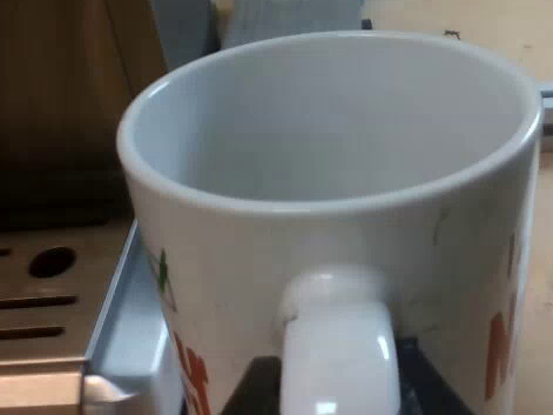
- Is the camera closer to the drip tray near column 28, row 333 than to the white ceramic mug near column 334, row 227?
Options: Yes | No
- No
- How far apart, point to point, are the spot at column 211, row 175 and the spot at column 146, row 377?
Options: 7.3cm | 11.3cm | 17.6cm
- 11.3cm
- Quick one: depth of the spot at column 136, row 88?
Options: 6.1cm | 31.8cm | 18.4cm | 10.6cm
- 31.8cm
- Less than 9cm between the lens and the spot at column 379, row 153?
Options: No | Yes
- No
